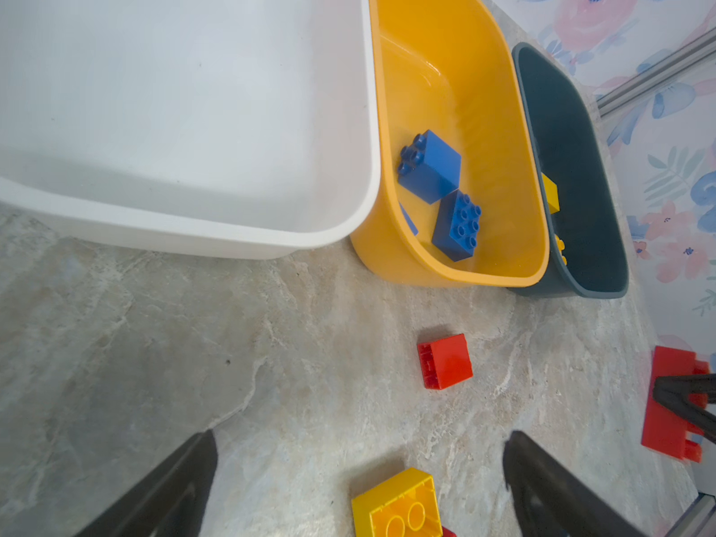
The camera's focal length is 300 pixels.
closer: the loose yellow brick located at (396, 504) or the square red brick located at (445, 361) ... loose yellow brick
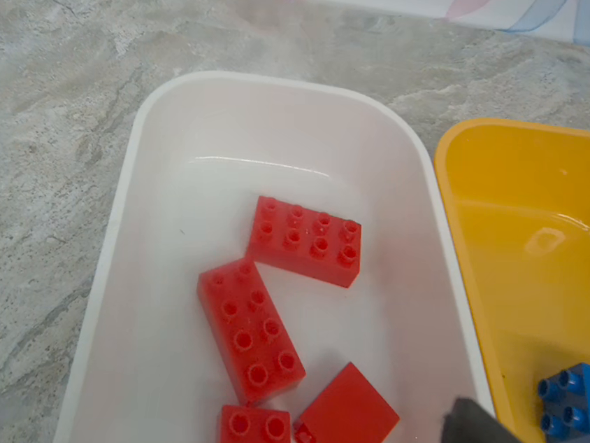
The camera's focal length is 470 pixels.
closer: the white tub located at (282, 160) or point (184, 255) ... point (184, 255)
